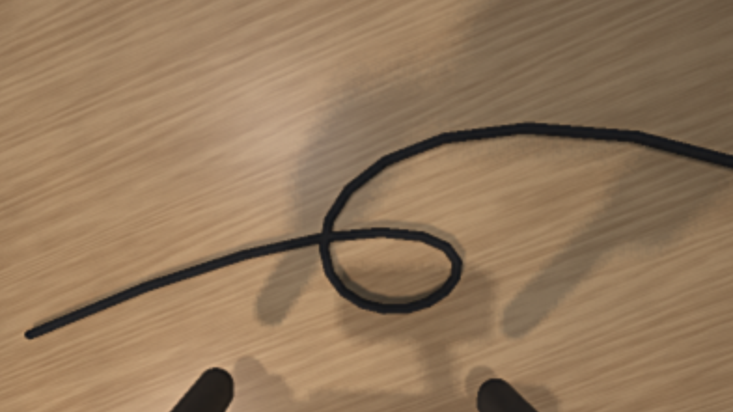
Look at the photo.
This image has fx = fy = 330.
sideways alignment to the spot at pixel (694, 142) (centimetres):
14.5 right
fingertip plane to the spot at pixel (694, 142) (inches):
0.9
